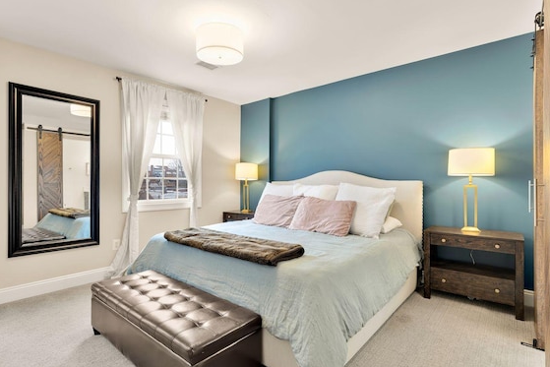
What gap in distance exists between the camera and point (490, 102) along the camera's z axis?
2.98m

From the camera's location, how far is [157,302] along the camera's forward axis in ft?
5.78

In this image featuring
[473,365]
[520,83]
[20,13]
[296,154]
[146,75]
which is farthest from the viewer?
[296,154]

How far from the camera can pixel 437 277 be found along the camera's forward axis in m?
2.85

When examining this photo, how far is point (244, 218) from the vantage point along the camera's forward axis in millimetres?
4336

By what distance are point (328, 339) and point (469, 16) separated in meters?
2.70

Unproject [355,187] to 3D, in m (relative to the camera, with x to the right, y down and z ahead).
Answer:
(0.88, 0.05, 3.29)

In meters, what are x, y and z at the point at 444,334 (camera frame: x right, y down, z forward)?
(1.25, 1.12, 2.23)

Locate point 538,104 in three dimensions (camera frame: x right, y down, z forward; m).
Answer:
(1.78, -0.53, 2.10)

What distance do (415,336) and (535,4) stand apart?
2.64 m

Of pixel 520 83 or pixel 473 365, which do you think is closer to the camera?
pixel 473 365

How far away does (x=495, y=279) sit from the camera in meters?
2.57

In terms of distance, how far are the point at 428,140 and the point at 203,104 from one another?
2.99 meters

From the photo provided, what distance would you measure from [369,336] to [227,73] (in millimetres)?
3134

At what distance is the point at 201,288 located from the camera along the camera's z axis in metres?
2.02

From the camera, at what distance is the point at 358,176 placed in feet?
12.2

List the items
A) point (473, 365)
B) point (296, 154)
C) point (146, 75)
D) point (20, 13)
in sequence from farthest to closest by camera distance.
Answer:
point (296, 154)
point (146, 75)
point (20, 13)
point (473, 365)

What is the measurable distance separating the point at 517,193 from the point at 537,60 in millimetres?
1261

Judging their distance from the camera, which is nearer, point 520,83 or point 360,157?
point 520,83

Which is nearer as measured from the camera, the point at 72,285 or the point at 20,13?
the point at 20,13

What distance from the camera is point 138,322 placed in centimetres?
161

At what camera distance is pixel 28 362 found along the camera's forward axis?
1.78 metres

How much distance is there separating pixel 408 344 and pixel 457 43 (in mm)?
2757
